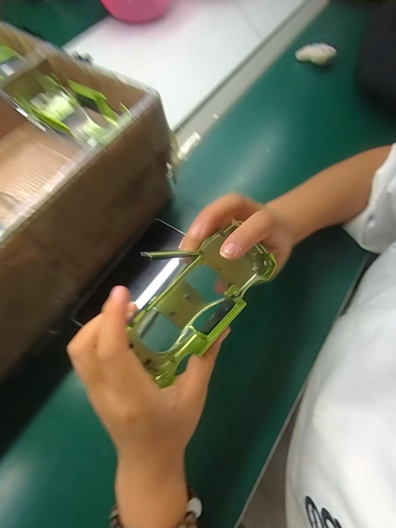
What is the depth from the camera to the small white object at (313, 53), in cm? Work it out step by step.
Edges: (297, 49), (334, 57)
Real size across the line of sight ~ 7.4 cm
Size in the image = sqrt((334 - 297)**2 + (57 - 49)**2) = 38 px
Focal length ~ 250 px
Distance = focal length * real size / size in the image = 250 * 7.4 / 38 = 48.7 cm
